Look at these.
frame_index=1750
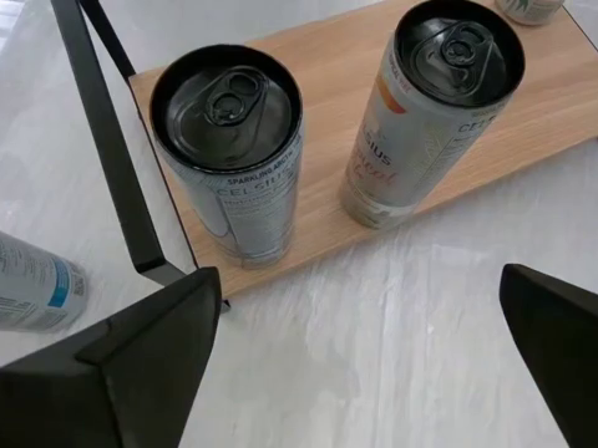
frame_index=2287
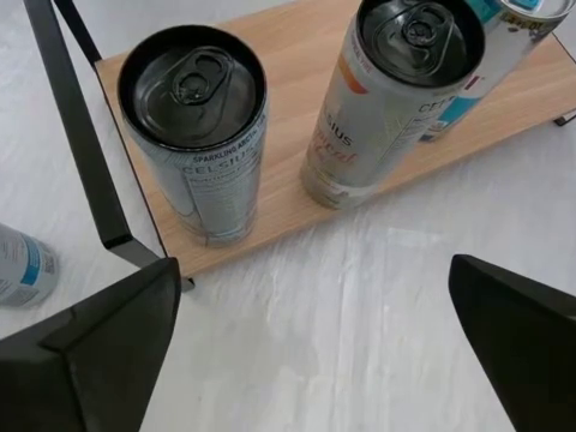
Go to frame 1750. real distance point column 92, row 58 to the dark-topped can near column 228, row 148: 86 mm
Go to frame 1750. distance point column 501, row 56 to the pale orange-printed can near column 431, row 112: 38 mm
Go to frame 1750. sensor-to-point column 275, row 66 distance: 155 mm
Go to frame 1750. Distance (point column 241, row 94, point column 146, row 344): 107 mm
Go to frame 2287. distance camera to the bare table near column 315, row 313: 315 mm
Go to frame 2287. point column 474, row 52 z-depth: 162 mm
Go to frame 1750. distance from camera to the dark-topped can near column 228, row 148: 146 mm
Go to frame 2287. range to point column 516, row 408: 86 mm
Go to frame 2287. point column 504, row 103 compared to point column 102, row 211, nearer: point column 102, row 211
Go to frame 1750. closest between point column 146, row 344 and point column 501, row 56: point column 146, row 344
